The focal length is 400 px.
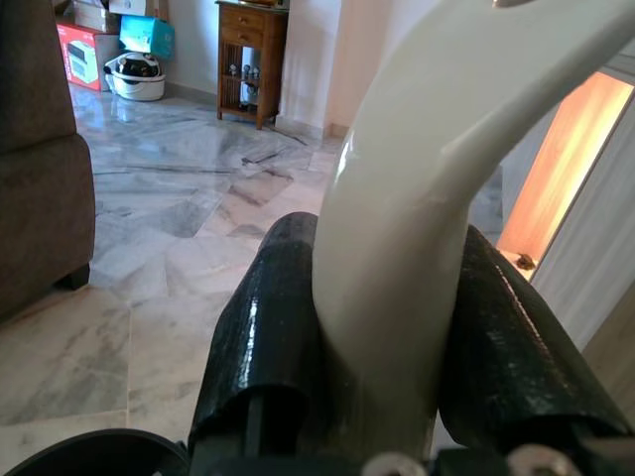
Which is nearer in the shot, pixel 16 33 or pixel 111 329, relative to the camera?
pixel 16 33

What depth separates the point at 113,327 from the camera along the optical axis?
40.05 inches

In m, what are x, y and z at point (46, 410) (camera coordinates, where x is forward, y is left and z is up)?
(0.824, 0.556, -0.365)

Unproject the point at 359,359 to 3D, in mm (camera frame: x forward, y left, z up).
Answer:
(61, -6, -19)

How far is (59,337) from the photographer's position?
96.9 cm

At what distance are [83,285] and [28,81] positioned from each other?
563 millimetres

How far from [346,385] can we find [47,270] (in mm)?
1097

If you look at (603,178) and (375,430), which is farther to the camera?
(603,178)

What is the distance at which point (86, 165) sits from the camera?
0.937 metres

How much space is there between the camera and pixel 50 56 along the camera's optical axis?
2.723 feet

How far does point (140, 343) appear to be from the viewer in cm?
98.7

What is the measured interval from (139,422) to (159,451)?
1.216 feet

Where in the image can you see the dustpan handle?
(417, 227)

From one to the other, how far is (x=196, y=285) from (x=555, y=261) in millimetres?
951

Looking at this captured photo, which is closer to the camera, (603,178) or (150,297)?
(603,178)

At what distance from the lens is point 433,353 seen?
61mm

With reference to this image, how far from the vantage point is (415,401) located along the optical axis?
6.3 centimetres

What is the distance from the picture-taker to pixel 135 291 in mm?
1145
